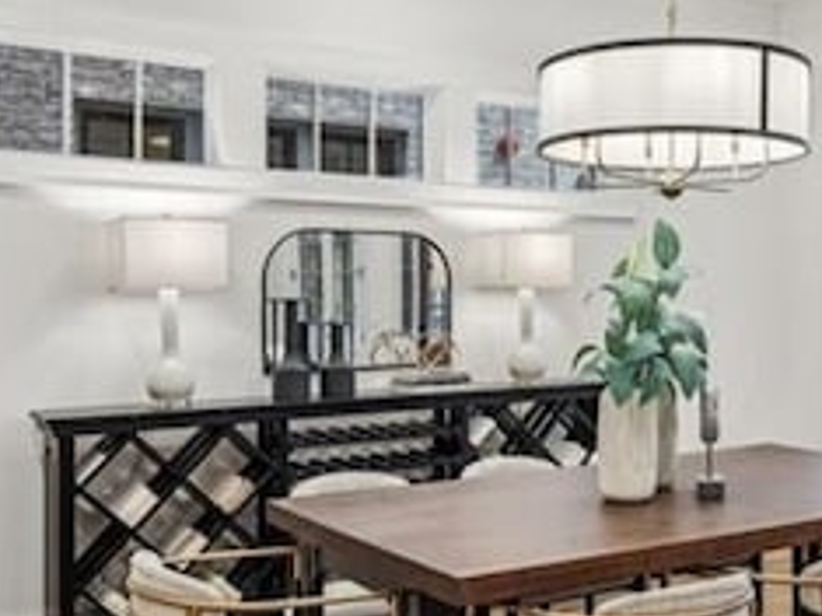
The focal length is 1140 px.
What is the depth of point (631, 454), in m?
3.029
